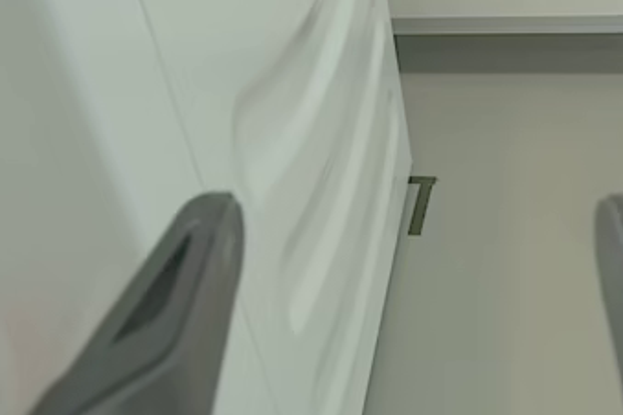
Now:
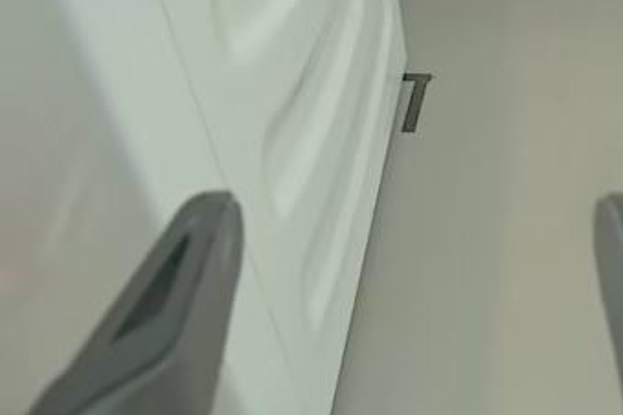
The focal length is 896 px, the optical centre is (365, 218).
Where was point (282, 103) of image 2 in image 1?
[296, 222]
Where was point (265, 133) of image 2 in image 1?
[281, 252]
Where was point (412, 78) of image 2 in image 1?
[418, 180]
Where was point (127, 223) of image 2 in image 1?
hidden
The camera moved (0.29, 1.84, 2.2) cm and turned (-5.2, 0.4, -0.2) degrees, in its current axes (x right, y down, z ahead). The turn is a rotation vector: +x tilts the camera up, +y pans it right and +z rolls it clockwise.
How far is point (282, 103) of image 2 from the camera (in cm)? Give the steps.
Same point in image 1: (296, 222)
Lens distortion: small
With the camera's turn undone = (296, 222) rotated by (5.2, -0.4, 0.2) degrees = (290, 140)
Disparity in y = 140 - 103 = 37 px
Pixels from centre = 140 - 218 = -78 px
Depth = (focal length · move down - pixels from centre · move ahead) / disparity = (896 · 1.84 - (-78) · 2.2) / 37 = (1648.64 - (-171.6)) / 37 = 1820.24 / 37 = 49.2 cm
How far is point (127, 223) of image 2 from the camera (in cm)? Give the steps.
Same point in image 1: hidden, so can't triangulate
Depth by eye ≈ 34.0 cm
